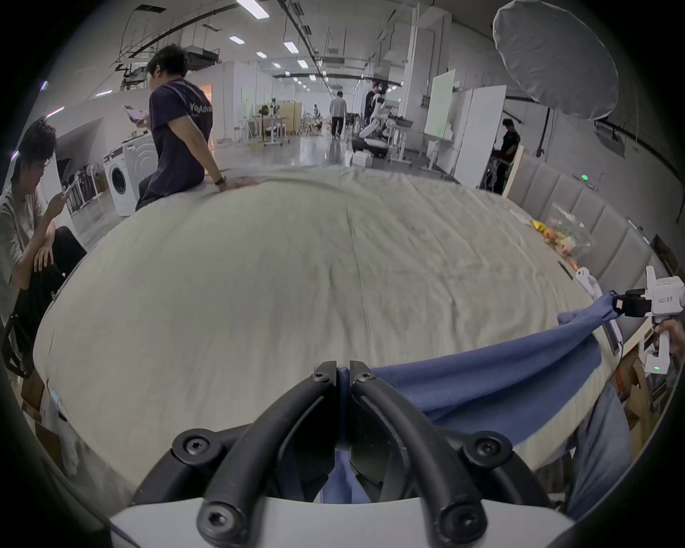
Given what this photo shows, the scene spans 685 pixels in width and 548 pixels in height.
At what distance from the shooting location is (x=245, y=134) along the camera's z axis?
15.566 feet

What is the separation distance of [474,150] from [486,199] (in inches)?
92.42

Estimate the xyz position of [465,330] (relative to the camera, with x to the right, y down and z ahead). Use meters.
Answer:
(0.185, 0.084, 0.263)

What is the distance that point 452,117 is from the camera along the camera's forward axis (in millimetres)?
2708

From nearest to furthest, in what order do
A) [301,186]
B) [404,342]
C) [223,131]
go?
1. [404,342]
2. [301,186]
3. [223,131]

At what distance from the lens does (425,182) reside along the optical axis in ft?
2.765

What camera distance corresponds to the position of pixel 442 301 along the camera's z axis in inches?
11.95

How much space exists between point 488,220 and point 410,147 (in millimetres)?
5184

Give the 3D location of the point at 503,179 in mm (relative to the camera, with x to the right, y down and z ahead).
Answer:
(3416, -2031, 3108)

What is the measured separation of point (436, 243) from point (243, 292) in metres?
0.405

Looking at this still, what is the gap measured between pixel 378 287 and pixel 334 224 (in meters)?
0.198

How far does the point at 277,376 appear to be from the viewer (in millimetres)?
200

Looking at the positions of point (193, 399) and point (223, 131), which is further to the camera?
point (223, 131)

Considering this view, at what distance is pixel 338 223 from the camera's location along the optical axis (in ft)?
1.479

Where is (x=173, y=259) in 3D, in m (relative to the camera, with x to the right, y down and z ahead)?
(-0.347, -0.031, 0.322)

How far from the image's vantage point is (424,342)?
248 millimetres

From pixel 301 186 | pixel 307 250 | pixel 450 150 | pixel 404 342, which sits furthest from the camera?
pixel 450 150

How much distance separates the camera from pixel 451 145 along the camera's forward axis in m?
2.903

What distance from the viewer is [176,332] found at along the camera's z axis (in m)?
0.214

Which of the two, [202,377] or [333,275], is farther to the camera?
[333,275]

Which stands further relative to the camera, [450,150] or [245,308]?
[450,150]

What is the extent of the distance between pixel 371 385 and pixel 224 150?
6059 mm

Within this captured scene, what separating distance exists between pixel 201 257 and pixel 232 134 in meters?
6.847
